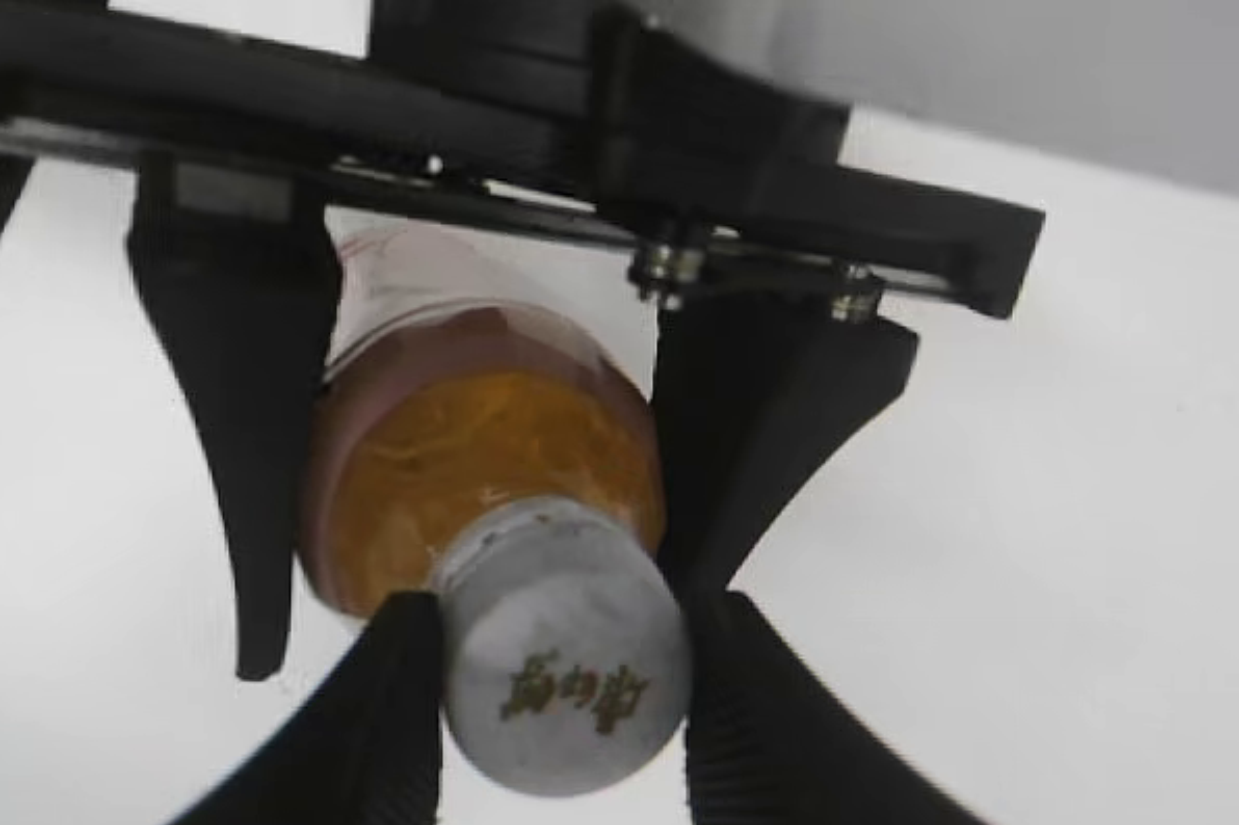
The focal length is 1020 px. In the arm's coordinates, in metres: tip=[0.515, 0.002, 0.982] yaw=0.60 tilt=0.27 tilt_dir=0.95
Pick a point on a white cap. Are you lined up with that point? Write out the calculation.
White cap: at (562, 670)
Going straight down, the gripper lands at: (569, 674)
Gap right in the image ≈ -0.004 m
Gap up in the image ≈ 0.008 m
Image right, in the arm's axes = (cos(yaw), sin(yaw)) = (cos(0.60), sin(0.60)) = (0.825, 0.565)
Image up, in the arm's axes = (-sin(yaw), cos(yaw)) = (-0.565, 0.825)
Move = gap right × image right + gap up × image up = -0.004 × (0.825, 0.565) + 0.008 × (-0.565, 0.825) = (-0.008, 0.004) m
Goal = tip + move = (0.515, 0.002) + (-0.008, 0.004) = (0.507, 0.006) m
Length of the move = √((-0.008)² + 0.004²) = 0.009 m
Lined up (within 0.02 m)? 0.009 < 0.02, so yes
